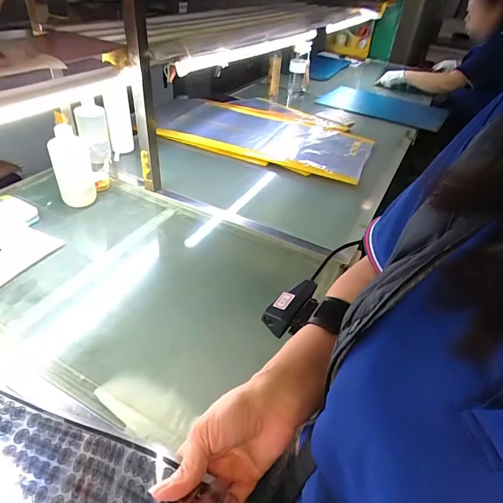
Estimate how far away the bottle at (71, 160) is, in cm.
82.5
